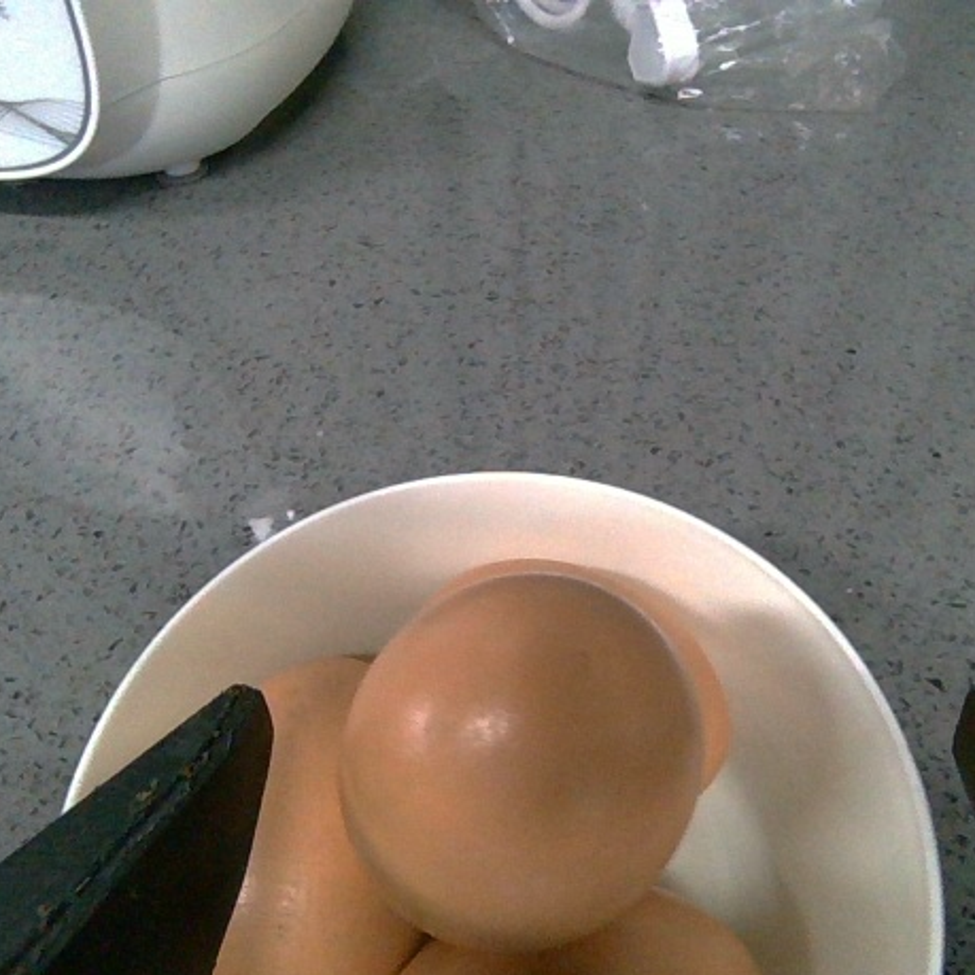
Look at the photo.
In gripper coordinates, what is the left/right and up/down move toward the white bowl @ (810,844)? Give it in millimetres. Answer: right: 35, then down: 37
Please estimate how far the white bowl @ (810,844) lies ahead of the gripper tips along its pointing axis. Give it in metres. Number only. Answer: 0.010
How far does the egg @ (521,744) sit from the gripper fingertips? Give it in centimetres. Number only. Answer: 2.0
